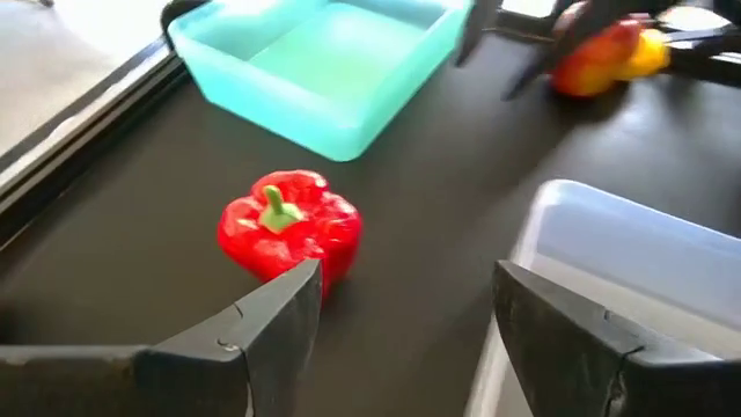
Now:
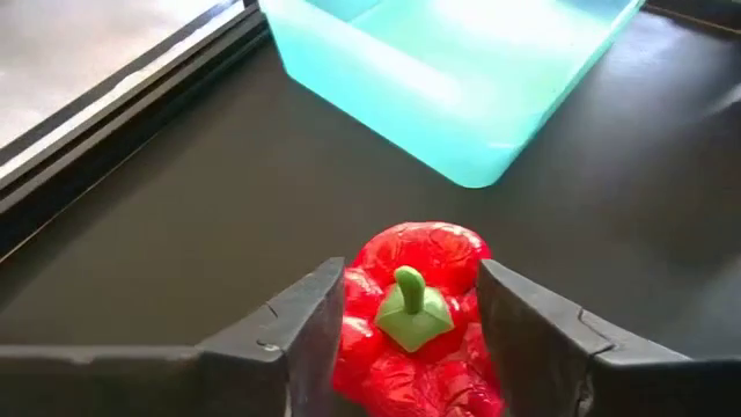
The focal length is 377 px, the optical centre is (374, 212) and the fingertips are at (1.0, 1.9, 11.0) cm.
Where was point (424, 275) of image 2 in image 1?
[285, 193]
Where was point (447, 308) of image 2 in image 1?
[299, 211]
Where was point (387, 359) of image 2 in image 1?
[263, 239]
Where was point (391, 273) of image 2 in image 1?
[265, 198]
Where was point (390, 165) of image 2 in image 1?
[285, 153]
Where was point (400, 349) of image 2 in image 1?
[272, 233]
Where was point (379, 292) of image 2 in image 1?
[261, 208]
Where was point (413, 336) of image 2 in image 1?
[278, 225]
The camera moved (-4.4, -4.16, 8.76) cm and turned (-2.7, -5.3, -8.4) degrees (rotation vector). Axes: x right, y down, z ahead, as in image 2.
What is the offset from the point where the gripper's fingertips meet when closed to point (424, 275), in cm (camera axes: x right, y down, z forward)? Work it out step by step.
Same point in image 1: (285, 193)
Lens distortion: small
Without the rotation = (285, 193) rotated by (2.7, 5.3, 8.4) degrees = (326, 166)
Parallax in y = 166 − 275 = -109 px
Pixels from centre = 166 − 212 = -46 px
Depth = (focal length × move down − pixels from centre × move ahead) / parallax = (377 × (-4.16) − (-46) × 8.76) / (-109) = (-1568.32 − (-402.96)) / (-109) = -1165.36 / (-109) = 10.7 cm
Right of the camera = (x − centre x) × depth / focal length = (424 − 374) × 10.7 / 377 = 1.4 cm
Down from the camera = (y − centre y) × depth / focal length = (275 − 212) × 10.7 / 377 = 1.8 cm
Offset = (right, down, depth) − fingertips = (1.4, 1.8, 10.7) − (1.0, 1.9, 11.0) = (0.4, -0.1, -0.3) cm
If I closed now, would that point be between the fingertips? yes
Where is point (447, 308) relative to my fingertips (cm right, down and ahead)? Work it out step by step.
Same point in image 1: (299, 211)
Lens distortion: small
Without the rotation = (299, 211) rotated by (2.7, 5.3, 8.4) degrees = (337, 185)
Parallax in y = 185 − 308 = -123 px
Pixels from centre = 185 − 212 = -27 px
Depth = (focal length × move down − pixels from centre × move ahead) / parallax = (377 × (-4.16) − (-27) × 8.76) / (-123) = (-1568.32 − (-236.52)) / (-123) = -1331.8 / (-123) = 10.8 cm
Right of the camera = (x − centre x) × depth / focal length = (447 − 374) × 10.8 / 377 = 2.1 cm
Down from the camera = (y − centre y) × depth / focal length = (308 − 212) × 10.8 / 377 = 2.8 cm
Offset = (right, down, depth) − fingertips = (2.1, 2.8, 10.8) − (1.0, 1.9, 11.0) = (1.1, 0.9, -0.2) cm
If I closed now, would that point be between the fingertips? yes
